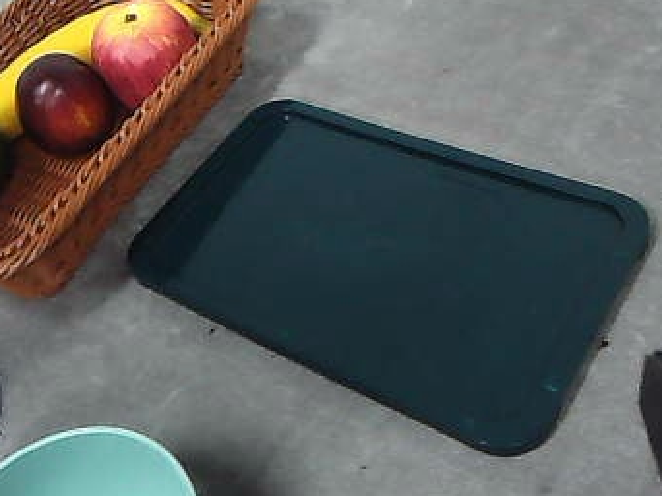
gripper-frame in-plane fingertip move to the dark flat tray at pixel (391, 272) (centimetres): right: 4, then down: 15
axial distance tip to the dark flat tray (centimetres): 32
